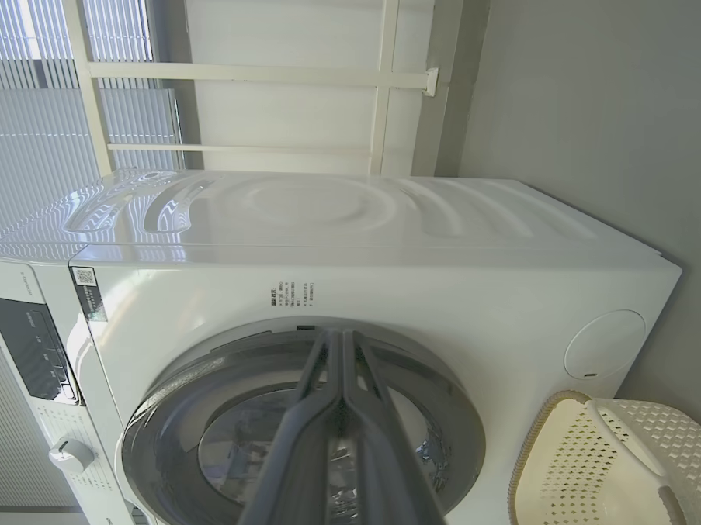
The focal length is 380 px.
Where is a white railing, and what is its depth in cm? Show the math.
Position in the image: (380, 78)
Endpoints: (80, 87), (435, 87)
Span in the image = 435 - 80 = 355 px
Physical span ~ 94.2 cm
Depth = focal length * physical span / span in the image = 380 * 94.2 / 355 = 100.8 cm
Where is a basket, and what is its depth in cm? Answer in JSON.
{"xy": [632, 489], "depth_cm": 52.2}
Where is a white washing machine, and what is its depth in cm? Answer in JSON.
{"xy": [166, 285], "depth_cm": 39.0}
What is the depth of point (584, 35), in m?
0.594
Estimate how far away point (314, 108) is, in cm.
111.0
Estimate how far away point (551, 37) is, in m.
0.681
